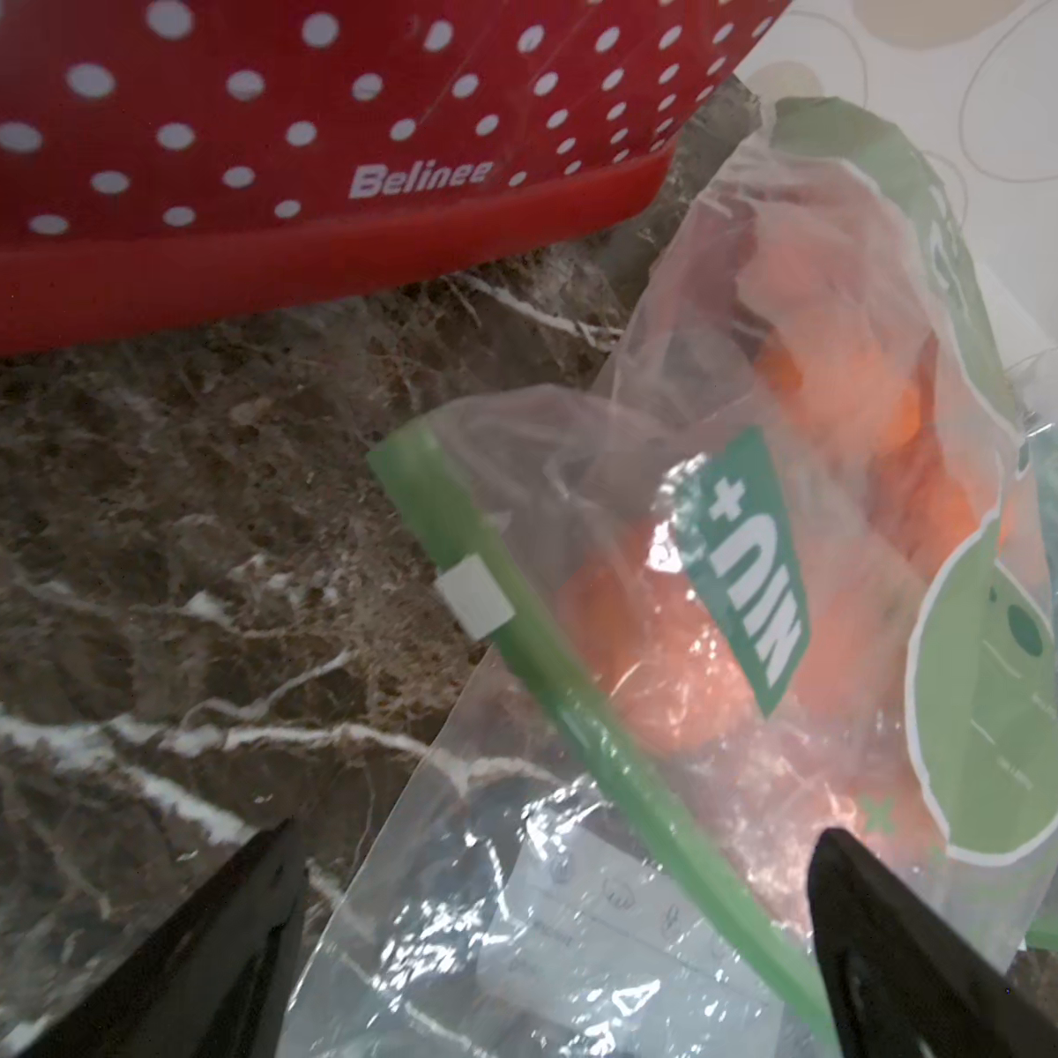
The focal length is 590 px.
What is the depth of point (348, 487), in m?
0.187
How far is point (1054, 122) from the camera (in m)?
0.348
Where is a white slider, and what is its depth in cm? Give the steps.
Position in the image: (475, 596)
Opposite edges: (453, 566), (495, 630)
Size in the image = sqrt((495 - 453)^2 + (630 - 566)^2) = 77 px
True size: about 1.4 cm
Depth = focal length * true size / size in the image = 590 * 1.4 / 77 = 10.7 cm
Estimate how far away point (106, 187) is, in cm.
11.6
